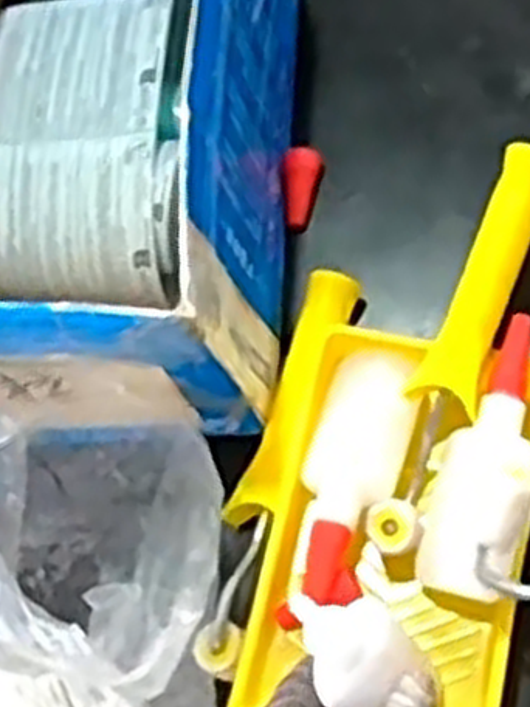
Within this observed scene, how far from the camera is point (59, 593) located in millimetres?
592

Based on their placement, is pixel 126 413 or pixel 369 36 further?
pixel 369 36

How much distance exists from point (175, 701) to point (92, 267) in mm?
212

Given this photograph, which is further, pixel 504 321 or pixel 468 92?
pixel 468 92

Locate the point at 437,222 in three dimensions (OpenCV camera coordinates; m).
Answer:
(0.091, -0.069, 0.631)

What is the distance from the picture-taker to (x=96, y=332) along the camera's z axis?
0.49 metres

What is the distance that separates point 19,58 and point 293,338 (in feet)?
0.68

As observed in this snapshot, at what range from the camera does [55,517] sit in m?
0.59

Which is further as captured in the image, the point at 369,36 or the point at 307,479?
the point at 369,36

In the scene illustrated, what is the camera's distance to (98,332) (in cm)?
49.1

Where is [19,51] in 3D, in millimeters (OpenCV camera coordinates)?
(-128, -159, 647)

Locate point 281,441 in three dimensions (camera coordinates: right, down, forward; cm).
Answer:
(0.8, 4.2, 58.5)

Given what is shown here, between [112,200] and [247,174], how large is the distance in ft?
0.24

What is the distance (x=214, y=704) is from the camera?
22.05 inches

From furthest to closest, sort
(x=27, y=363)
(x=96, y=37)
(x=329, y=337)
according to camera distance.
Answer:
(x=96, y=37)
(x=329, y=337)
(x=27, y=363)

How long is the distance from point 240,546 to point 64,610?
0.293 ft

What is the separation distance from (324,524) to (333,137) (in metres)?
0.23

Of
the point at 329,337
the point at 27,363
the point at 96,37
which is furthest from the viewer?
the point at 96,37

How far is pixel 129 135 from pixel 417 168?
152 mm

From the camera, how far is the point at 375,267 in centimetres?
63.4

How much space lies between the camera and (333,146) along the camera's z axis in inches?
25.85

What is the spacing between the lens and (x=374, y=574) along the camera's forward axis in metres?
0.57

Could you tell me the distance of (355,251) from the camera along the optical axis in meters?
0.64
